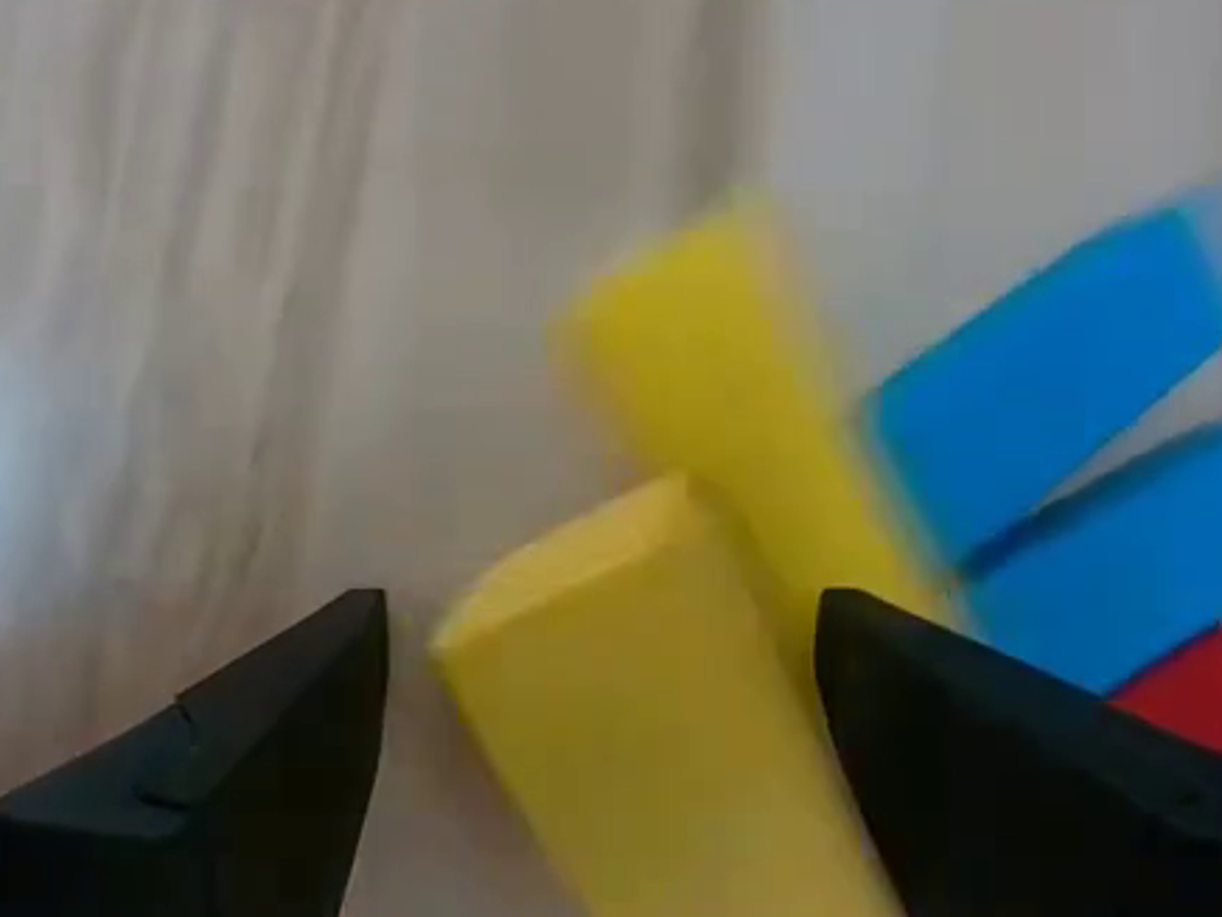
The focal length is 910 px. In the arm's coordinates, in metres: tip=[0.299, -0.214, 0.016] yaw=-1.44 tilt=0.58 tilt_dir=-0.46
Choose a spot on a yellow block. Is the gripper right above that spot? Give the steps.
Yellow block: at (603, 649)
Going straight down, the gripper lands at: (594, 632)
Error right in the picture ≈ -0.008 m
Error up in the picture ≈ -0.001 m
Picture right, in the arm's axes = (cos(yaw), sin(yaw)) = (cos(-1.44), sin(-1.44)) = (0.130, -0.991)
Picture up, in the arm's axes = (-sin(yaw), cos(yaw)) = (0.991, 0.130)
Move = error right * picture right + error up * picture up = -0.008 * (0.130, -0.991) + (-0.001) * (0.991, 0.130) = (-0.002, 0.008) m
Target = tip + move = (0.299, -0.214) + (-0.002, 0.008) = (0.297, -0.206) m
Length of the move = sqrt((-0.002)^2 + 0.008^2) = 0.008 m
Lined up (within 0.02 m)? 0.008 < 0.02, so yes
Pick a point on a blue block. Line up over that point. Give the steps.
Blue block: at (1147, 559)
Going straight down, the gripper lands at: (594, 632)
Error right in the picture ≈ 0.079 m
Error up in the picture ≈ 0.009 m
Picture right, in the arm's axes = (cos(yaw), sin(yaw)) = (cos(-1.44), sin(-1.44)) = (0.130, -0.991)
Picture up, in the arm's axes = (-sin(yaw), cos(yaw)) = (0.991, 0.130)
Move = error right * picture right + error up * picture up = 0.079 * (0.130, -0.991) + 0.009 * (0.991, 0.130) = (0.019, -0.077) m
Target = tip + move = (0.299, -0.214) + (0.019, -0.077) = (0.318, -0.291) m
Length of the move = sqrt(0.019^2 + (-0.077)^2) = 0.079 m
Lined up before moving (within 0.02 m)? 0.079 >= 0.02, so no
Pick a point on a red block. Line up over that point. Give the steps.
Red block: at (1189, 694)
Going straight down, the gripper lands at: (594, 632)
Error right in the picture ≈ 0.088 m
Error up in the picture ≈ -0.011 m
Picture right, in the arm's axes = (cos(yaw), sin(yaw)) = (cos(-1.44), sin(-1.44)) = (0.130, -0.991)
Picture up, in the arm's axes = (-sin(yaw), cos(yaw)) = (0.991, 0.130)
Move = error right * picture right + error up * picture up = 0.088 * (0.130, -0.991) + (-0.011) * (0.991, 0.130) = (0.001, -0.089) m
Target = tip + move = (0.299, -0.214) + (0.001, -0.089) = (0.300, -0.303) m
Length of the move = sqrt(0.001^2 + (-0.089)^2) = 0.089 m
Lined up before moving (within 0.02 m)? 0.089 >= 0.02, so no
